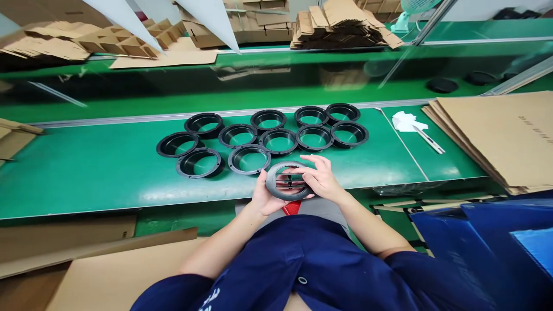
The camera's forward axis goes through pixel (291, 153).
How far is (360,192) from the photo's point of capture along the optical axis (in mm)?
1126

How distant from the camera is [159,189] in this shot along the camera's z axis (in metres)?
0.416

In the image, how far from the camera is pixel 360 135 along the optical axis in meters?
0.460

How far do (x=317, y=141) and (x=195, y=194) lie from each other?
43.4 cm

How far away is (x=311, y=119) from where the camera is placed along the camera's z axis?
528 millimetres

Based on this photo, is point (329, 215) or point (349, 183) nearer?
point (349, 183)

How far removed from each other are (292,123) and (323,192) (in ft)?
1.207

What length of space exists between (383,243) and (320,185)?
194mm

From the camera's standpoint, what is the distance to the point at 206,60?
2.480ft

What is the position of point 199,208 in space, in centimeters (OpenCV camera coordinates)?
(-73.1, 57.3, 109.1)

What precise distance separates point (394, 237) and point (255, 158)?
43.0 cm

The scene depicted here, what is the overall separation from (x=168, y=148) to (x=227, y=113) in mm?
241

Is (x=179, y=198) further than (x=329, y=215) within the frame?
No

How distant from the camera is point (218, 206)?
3.582 feet

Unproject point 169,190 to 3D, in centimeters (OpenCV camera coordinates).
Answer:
(-36.6, 14.3, 41.4)

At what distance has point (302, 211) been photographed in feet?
2.013

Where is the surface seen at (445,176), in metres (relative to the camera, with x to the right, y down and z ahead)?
(0.510, 0.098, 0.456)

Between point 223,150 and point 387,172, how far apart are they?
53.5cm

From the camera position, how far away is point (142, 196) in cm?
40.2

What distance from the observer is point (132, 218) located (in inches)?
43.14
